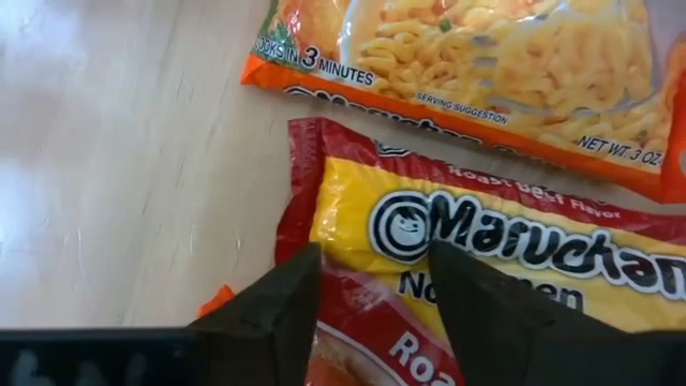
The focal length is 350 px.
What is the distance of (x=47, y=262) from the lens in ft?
0.446

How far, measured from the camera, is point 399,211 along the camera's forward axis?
3.82 inches

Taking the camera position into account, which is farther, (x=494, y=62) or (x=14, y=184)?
(x=14, y=184)

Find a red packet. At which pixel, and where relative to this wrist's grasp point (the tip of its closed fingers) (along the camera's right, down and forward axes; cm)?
(515, 252), offset (3.7, -0.4, -1.4)

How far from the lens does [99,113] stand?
0.128 metres

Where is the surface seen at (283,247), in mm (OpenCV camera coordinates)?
(-21, 17, 117)

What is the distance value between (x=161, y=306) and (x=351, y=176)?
0.310 feet

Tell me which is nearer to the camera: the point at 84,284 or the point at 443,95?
the point at 443,95

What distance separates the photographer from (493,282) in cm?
7.6

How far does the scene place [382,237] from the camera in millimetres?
97

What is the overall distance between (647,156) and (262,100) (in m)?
0.119

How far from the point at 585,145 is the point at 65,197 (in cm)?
18.0

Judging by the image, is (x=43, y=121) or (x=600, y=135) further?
(x=43, y=121)

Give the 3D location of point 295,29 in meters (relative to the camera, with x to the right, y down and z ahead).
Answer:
(-0.015, -0.049, 0.103)

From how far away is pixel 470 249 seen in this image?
0.096 metres

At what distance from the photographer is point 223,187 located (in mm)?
128

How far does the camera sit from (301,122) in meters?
0.117

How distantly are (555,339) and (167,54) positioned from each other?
0.460ft
